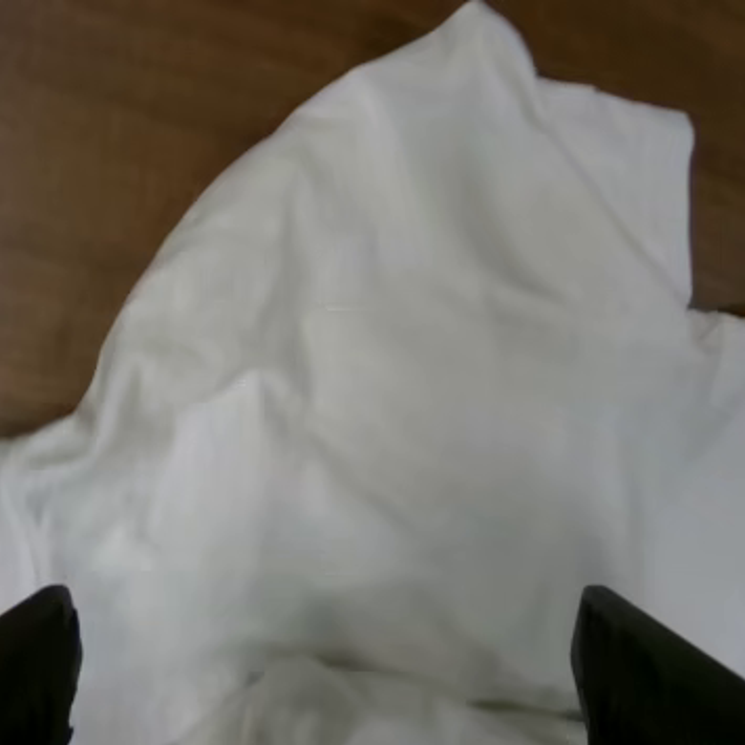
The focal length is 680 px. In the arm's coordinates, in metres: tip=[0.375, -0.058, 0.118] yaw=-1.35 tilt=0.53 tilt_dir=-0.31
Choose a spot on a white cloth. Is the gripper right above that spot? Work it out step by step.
White cloth: pixel (422, 422)
Going straight down, the gripper lands at: (213, 477)
Error right in the image ~ 0.074 m
Error up in the image ~ 0.017 m
Image right, in the arm's axes = (cos(yaw), sin(yaw)) = (cos(-1.35), sin(-1.35)) = (0.219, -0.976)
Image up, in the arm's axes = (-sin(yaw), cos(yaw)) = (0.976, 0.219)
Move = error right * image right + error up * image up = 0.074 * (0.219, -0.976) + 0.017 * (0.976, 0.219) = (0.033, -0.069) m
Goal = tip + move = (0.375, -0.058) + (0.033, -0.069) = (0.408, -0.127) m
Distance to move = sqrt(0.033**2 + (-0.069)**2) = 0.076 m
Lined up (within 0.02 m)? 0.076 >= 0.02, so no
